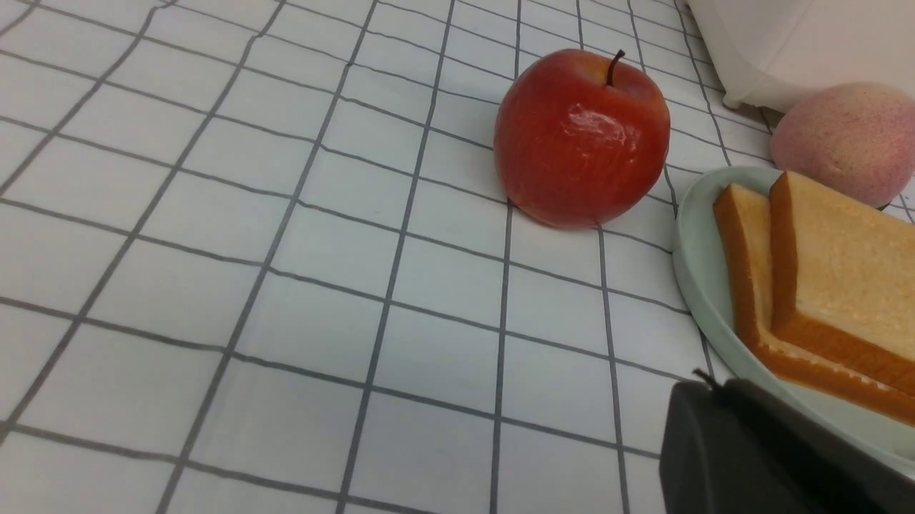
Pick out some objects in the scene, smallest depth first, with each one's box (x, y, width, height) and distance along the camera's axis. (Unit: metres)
red apple: [494, 49, 176, 179], 0.259 m
bread slice: [770, 172, 145, 223], 0.298 m
light green plate: [673, 166, 242, 313], 0.317 m
bread slice: [713, 184, 202, 241], 0.335 m
pink peach: [770, 82, 145, 125], 0.367 m
white plastic container: [687, 0, 228, 112], 0.404 m

